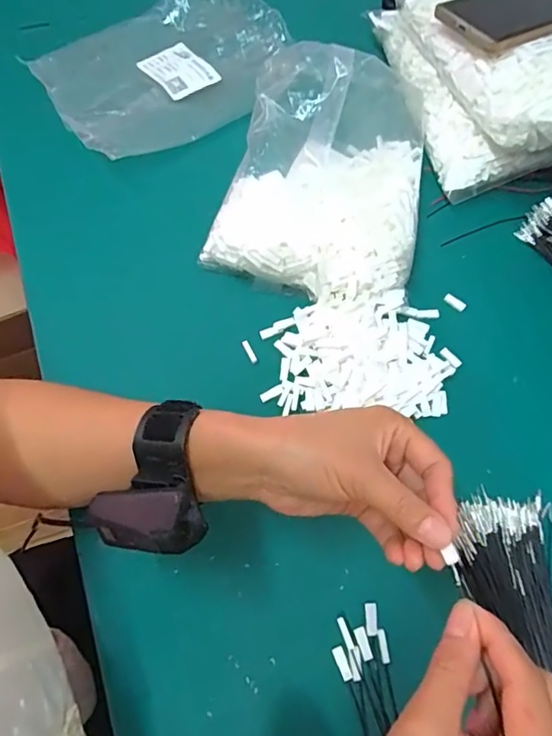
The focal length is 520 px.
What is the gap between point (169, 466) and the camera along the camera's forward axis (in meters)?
0.313

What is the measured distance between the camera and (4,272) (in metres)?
1.330

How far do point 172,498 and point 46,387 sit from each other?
134mm

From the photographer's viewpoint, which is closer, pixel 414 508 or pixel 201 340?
pixel 414 508

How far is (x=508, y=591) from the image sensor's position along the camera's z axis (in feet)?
1.169

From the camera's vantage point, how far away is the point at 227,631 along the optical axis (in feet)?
1.178

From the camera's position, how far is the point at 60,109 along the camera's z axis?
508 millimetres

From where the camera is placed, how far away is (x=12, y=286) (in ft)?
4.511

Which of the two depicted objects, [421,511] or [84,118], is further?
[84,118]

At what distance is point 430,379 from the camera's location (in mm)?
421

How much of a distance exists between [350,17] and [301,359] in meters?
0.749

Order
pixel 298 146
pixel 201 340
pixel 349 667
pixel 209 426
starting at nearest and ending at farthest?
1. pixel 209 426
2. pixel 349 667
3. pixel 298 146
4. pixel 201 340

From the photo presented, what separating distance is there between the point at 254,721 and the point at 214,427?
0.625 ft

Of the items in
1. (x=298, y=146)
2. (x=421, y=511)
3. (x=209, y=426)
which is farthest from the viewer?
(x=298, y=146)

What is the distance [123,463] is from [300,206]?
0.265m

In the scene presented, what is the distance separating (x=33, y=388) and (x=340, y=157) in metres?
0.342

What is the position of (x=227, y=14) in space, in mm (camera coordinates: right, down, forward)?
(-55, -402, 571)

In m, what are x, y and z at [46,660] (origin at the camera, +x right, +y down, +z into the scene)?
(-0.131, 0.167, 0.312)

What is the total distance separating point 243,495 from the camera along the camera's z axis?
31.1 cm

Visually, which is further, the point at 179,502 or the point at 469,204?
the point at 469,204

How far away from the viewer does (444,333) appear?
1.453 feet

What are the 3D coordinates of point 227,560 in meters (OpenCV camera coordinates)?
(-0.034, 0.135, 0.374)

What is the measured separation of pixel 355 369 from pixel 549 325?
7.40 inches
